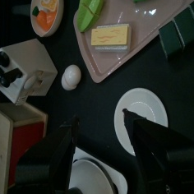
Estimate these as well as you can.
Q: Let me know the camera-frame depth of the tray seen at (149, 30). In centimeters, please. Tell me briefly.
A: About 26.7 cm.
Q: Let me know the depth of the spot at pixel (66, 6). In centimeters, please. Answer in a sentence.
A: It's 36.5 cm away.
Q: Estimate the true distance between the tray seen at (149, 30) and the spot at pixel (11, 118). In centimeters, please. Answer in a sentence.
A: It's about 35.1 cm.
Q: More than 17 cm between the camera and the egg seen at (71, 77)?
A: yes
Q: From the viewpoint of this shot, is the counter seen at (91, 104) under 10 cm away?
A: no
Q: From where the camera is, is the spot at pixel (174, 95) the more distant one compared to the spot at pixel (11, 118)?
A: no
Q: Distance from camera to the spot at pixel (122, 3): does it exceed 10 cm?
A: yes
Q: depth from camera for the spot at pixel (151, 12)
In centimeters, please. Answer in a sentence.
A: I'd estimate 26.5 cm.
